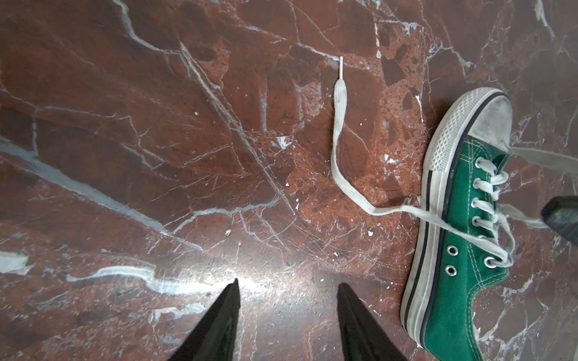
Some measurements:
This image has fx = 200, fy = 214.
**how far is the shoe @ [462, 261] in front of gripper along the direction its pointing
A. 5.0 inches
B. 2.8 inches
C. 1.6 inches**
B

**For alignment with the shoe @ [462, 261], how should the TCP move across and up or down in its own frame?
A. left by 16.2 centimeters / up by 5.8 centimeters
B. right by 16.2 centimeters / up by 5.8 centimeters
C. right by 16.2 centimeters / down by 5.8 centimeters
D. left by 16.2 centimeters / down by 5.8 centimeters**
C

